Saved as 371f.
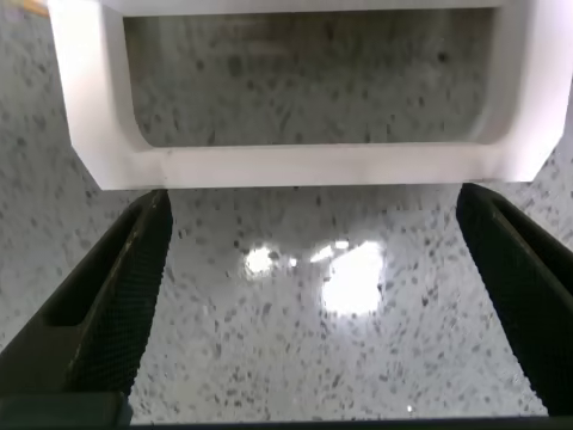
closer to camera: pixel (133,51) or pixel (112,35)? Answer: Pixel (112,35)
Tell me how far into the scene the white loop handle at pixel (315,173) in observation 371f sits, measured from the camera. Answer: 12.1cm
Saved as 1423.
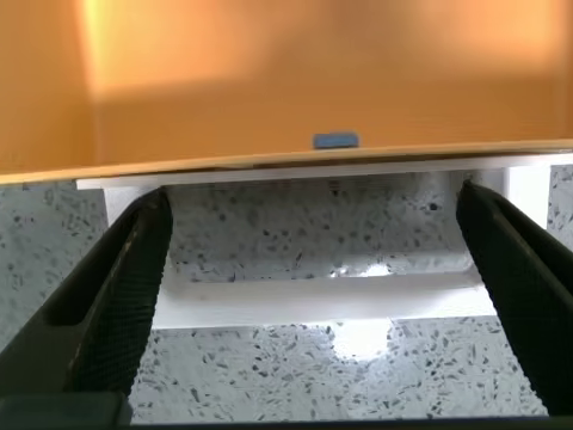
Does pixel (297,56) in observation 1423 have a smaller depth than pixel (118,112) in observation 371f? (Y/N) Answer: N
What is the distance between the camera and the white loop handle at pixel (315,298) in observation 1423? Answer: 14.6cm
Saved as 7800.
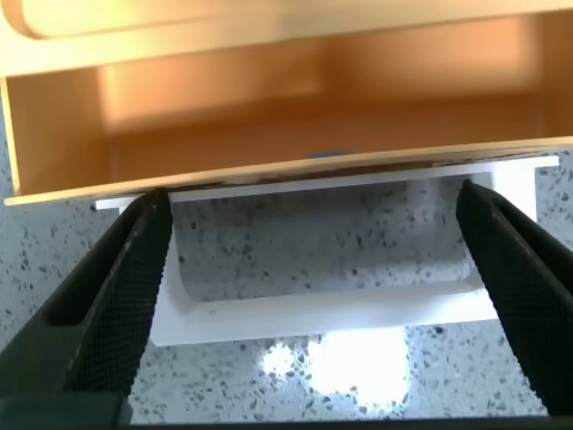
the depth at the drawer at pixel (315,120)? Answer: 16.4cm
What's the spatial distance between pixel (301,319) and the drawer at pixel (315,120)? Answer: 8.2cm
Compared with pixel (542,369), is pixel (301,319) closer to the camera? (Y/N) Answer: N
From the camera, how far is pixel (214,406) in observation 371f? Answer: 18.5cm
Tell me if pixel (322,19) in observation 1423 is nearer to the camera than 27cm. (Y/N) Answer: Y
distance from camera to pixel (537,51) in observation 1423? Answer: 14.6cm
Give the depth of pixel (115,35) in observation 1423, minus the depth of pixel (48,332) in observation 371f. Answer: 7.9cm
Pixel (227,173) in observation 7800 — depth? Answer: 10.5cm
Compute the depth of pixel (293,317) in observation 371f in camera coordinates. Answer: 17.2cm
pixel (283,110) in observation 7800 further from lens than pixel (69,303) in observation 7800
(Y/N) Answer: Y
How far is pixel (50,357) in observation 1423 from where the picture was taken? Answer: 6.5cm
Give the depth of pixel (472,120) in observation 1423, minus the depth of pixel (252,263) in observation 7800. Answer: -3.0cm
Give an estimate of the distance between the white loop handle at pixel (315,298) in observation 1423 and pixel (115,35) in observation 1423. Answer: 12.7cm
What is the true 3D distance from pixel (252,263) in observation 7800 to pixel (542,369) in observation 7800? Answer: 12.1cm
